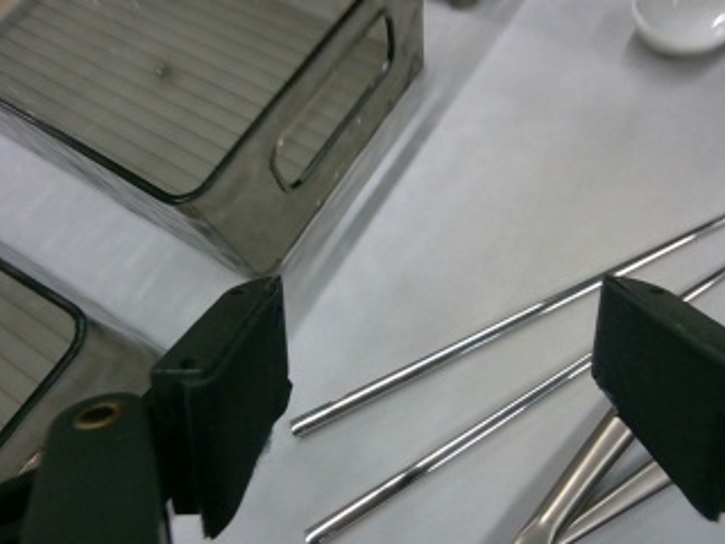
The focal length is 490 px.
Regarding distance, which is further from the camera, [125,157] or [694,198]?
[125,157]

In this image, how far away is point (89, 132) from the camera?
10.83 inches

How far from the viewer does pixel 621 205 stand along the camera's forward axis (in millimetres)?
216

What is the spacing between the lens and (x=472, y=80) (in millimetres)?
254

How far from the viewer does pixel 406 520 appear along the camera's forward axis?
18.3 centimetres

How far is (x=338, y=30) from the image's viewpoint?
17.7cm

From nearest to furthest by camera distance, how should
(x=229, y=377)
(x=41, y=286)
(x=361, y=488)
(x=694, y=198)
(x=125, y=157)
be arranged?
(x=229, y=377) < (x=41, y=286) < (x=361, y=488) < (x=694, y=198) < (x=125, y=157)

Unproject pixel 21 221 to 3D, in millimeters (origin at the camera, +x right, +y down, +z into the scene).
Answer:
(-172, -26, 263)

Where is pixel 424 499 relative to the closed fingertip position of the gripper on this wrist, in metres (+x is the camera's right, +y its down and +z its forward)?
(0.005, 0.079, 0.072)

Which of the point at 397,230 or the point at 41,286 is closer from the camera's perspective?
the point at 41,286

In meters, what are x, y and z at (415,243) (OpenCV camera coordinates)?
(0.025, -0.013, 0.224)

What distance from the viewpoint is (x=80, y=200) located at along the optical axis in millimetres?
262

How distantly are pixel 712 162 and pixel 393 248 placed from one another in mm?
156

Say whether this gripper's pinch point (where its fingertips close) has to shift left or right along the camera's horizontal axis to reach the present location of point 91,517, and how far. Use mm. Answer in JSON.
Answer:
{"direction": "left", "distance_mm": 46}

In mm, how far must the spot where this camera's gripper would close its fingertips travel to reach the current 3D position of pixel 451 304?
101

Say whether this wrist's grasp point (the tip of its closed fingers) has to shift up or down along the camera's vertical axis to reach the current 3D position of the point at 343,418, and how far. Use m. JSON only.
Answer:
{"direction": "down", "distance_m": 0.052}

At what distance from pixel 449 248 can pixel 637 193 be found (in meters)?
0.091

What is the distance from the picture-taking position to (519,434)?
0.187 meters

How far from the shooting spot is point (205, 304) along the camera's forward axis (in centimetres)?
22.9

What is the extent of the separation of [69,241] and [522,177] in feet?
0.732

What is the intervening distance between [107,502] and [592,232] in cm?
21.0

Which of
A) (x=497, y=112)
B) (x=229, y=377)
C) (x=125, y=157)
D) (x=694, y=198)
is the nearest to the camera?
(x=229, y=377)

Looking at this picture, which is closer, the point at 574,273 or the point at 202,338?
the point at 202,338

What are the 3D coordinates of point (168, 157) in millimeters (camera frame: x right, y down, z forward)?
(-99, -59, 261)

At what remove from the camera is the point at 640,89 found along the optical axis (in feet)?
0.777

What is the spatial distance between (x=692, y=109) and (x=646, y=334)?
0.209 m

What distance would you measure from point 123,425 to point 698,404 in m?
0.080
